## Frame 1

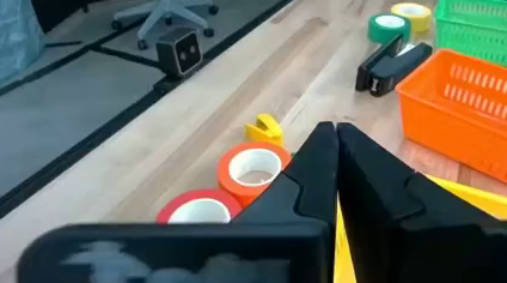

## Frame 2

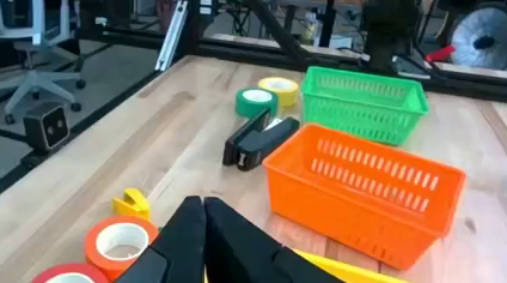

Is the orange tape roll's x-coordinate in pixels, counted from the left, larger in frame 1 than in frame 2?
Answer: yes
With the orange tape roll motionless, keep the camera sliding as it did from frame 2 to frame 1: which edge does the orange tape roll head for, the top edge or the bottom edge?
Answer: the top edge
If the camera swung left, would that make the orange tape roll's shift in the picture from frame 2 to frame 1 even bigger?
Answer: yes
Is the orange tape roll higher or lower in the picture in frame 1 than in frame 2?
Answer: higher
